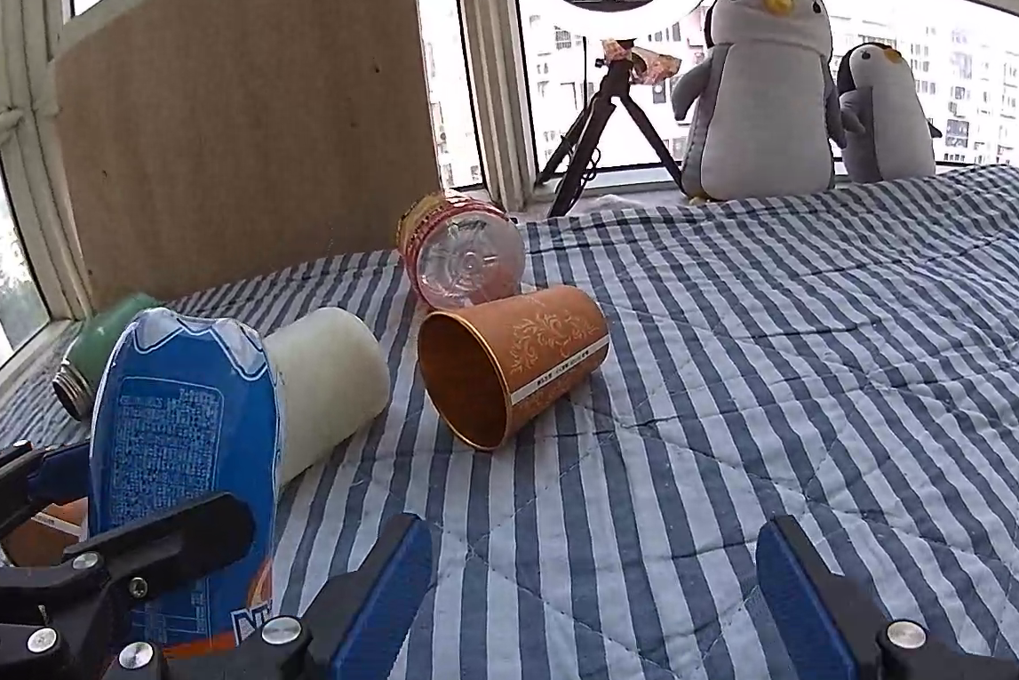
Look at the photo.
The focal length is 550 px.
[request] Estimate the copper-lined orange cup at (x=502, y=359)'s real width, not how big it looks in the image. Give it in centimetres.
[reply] I'd estimate 6.0 cm.
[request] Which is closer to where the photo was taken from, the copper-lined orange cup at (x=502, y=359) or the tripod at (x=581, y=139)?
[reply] It looks like the copper-lined orange cup is nearer.
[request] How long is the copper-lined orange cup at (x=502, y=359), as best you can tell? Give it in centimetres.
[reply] About 9.9 cm.
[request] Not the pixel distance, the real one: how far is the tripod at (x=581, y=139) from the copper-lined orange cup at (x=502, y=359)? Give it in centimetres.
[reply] That's roughly 36.1 cm.
